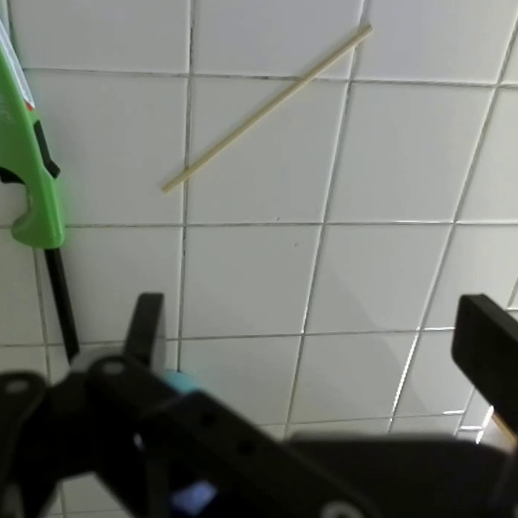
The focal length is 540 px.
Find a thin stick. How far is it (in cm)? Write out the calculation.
Location: (364, 31)
Opposite edges: (164, 191), (371, 26)
Apparent size = √((371 - 164)² + (191 - 26)²) = 265 px
Real size ≈ 18.1 cm
Distance = focal length · real size / apparent size = 540 · 18.1 / 265 = 36.9 cm
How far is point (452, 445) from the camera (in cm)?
9.5
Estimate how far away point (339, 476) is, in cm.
8.5
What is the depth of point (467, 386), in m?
0.555
